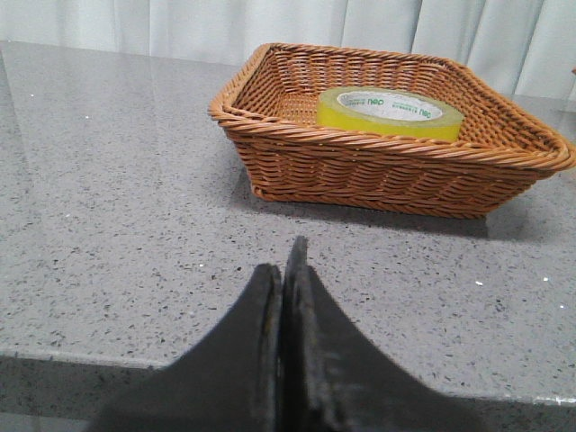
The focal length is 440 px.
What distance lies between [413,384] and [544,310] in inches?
8.36

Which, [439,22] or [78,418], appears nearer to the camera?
[78,418]

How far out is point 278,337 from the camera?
101 millimetres

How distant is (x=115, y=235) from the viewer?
265 mm

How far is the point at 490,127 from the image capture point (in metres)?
0.386

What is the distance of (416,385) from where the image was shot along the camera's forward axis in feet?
0.219

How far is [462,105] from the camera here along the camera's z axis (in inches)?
17.75

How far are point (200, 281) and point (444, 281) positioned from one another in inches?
5.42

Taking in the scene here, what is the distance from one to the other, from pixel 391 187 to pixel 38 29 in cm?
70.3

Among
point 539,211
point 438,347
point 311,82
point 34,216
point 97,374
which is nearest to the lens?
point 97,374

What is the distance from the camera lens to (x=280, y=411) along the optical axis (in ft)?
0.289

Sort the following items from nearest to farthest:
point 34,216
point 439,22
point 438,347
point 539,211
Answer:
point 438,347
point 34,216
point 539,211
point 439,22

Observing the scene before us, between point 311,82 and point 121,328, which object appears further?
point 311,82

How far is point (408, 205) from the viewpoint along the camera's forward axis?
1.032 feet

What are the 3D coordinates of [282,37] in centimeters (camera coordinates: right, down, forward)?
(-1.1, -26.5, 74.1)

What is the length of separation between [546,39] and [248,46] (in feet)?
1.585

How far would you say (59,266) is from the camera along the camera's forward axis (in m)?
0.235

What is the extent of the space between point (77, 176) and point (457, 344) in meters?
0.277

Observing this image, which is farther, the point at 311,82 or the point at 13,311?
the point at 311,82

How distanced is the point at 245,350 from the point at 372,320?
158 mm

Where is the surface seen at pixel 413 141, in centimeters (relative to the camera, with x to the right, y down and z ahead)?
(7.5, -3.3, 26.7)

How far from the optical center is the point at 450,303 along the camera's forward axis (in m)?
0.238

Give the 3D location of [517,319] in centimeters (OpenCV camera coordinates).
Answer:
(11.9, 6.4, 23.2)
